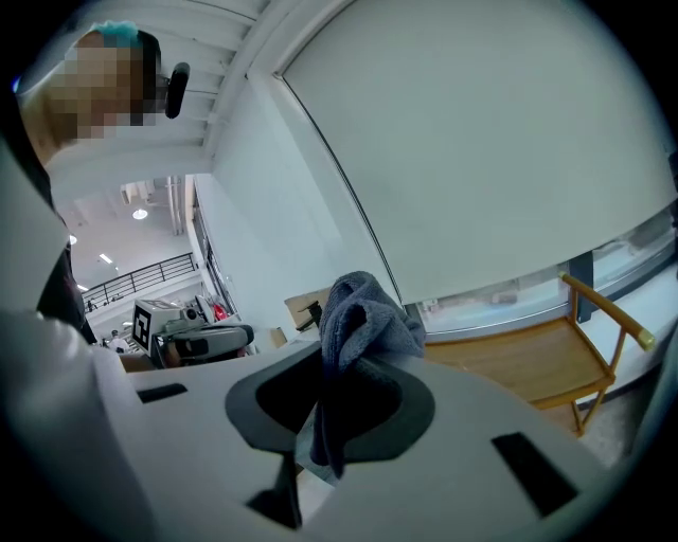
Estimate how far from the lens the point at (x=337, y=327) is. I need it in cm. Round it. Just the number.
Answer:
9
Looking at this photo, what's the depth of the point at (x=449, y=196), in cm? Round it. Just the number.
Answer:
53
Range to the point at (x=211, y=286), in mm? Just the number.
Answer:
4891
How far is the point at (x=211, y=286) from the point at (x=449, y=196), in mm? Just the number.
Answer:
6763
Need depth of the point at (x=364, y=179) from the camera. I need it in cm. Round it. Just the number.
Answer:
73
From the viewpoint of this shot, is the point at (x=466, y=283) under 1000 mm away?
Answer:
Yes.
